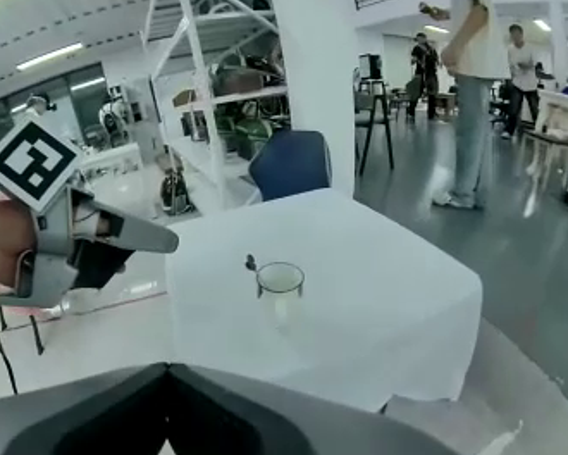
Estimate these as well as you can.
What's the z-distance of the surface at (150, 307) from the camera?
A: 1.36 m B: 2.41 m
A
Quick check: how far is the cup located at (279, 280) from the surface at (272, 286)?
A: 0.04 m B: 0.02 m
B
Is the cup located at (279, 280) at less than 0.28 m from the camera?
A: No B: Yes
A
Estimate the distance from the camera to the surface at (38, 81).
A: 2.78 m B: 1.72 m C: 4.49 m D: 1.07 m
A
